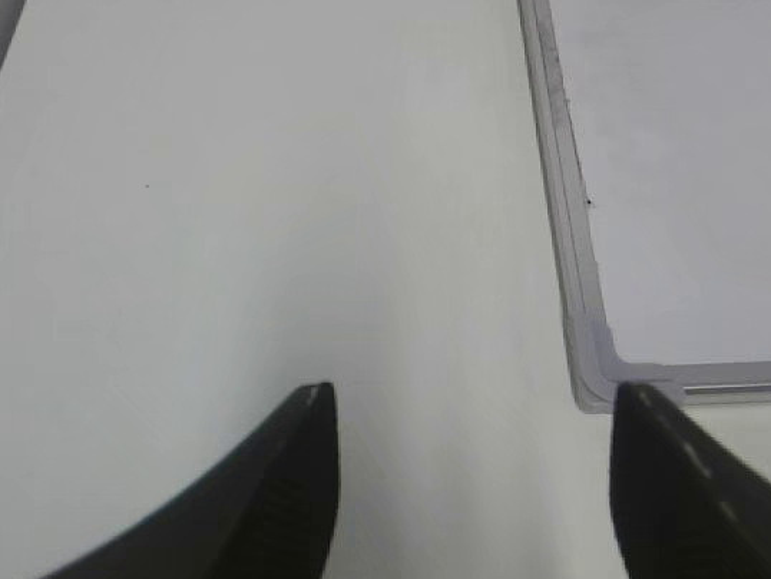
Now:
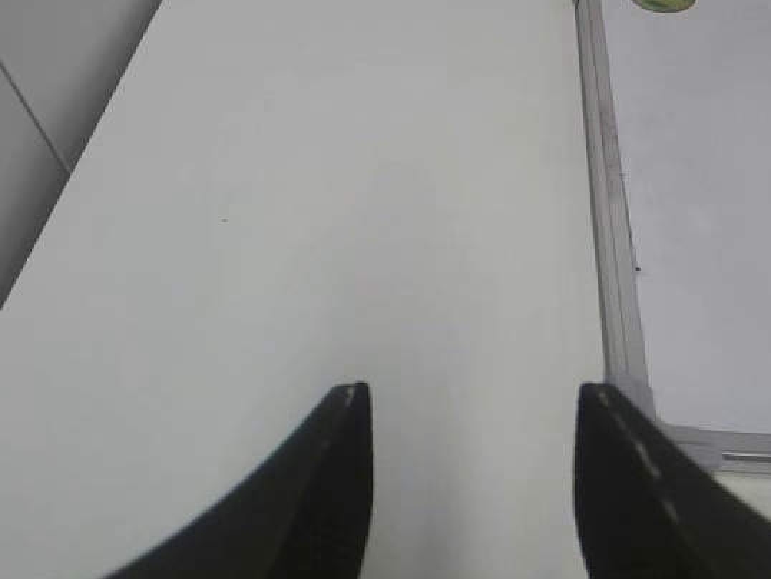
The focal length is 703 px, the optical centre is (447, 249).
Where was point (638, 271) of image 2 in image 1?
[589, 204]
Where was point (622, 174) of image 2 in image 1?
[567, 99]
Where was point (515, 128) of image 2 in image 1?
[450, 56]
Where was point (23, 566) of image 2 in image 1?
out of view
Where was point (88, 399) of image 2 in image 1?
[16, 398]
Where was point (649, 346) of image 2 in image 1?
[605, 283]
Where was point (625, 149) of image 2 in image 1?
[568, 71]
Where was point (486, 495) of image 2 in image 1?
[449, 455]
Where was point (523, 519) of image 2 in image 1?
[489, 476]
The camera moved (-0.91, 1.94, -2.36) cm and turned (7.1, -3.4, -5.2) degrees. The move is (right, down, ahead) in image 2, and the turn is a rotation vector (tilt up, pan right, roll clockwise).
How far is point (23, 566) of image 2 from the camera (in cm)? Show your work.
In image 1: out of view, so can't triangulate
Estimated depth ≈ 32.2 cm
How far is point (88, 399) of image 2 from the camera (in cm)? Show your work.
In image 1: (16, 398)
Lens distortion: small
With the camera's turn undone = (16, 398) rotated by (-7.1, 3.4, 5.2) degrees = (44, 447)
Disparity in y = 447 - 399 = 48 px
Pixels from centre = 447 - 249 = 198 px
Depth = (focal length · move down - pixels from centre · move ahead) / disparity = (703 · 1.94 - 198 · (-2.36)) / 48 = (1363.82 - (-467.28)) / 48 = 1831.1 / 48 = 38.1 cm
